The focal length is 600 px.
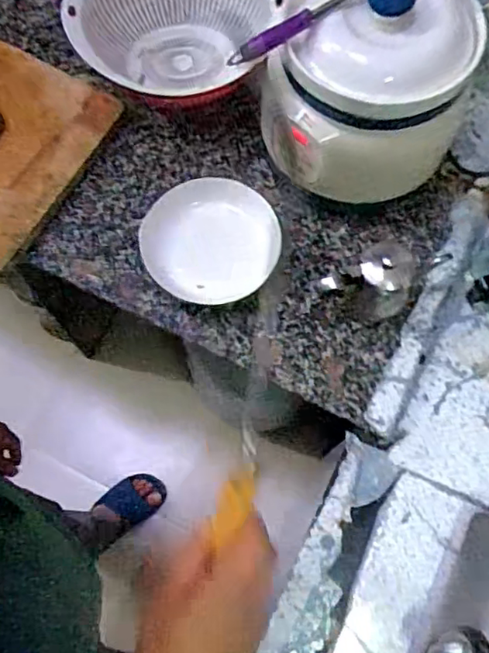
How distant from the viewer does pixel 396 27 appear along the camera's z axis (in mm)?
633

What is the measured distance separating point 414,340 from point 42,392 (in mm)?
972

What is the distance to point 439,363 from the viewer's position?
74.8 cm

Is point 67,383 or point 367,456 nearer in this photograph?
point 367,456

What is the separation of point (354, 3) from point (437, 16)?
3.41 inches

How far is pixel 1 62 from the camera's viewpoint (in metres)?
0.83

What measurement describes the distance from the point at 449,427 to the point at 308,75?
0.43 m

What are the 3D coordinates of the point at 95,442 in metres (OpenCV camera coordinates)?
(-0.352, 0.274, 1.404)

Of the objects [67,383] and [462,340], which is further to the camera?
[67,383]

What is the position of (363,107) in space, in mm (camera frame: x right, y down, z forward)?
(125, -230, 646)

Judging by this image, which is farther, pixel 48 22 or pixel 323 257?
pixel 48 22

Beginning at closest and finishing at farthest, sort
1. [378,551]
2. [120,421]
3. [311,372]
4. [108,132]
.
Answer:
1. [378,551]
2. [311,372]
3. [108,132]
4. [120,421]

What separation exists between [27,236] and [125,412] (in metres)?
0.76

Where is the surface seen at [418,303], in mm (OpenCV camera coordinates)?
(216, -28, 756)

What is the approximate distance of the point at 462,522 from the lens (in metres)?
0.67

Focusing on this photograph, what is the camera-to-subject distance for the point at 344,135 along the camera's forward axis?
677 mm

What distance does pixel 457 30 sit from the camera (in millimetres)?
639

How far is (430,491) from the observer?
69.0 centimetres

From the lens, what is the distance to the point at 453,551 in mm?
656

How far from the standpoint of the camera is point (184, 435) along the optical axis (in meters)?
1.44

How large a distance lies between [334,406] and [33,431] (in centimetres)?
90.7

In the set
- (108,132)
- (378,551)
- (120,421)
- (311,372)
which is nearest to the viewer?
(378,551)

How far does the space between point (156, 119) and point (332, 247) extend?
0.30m
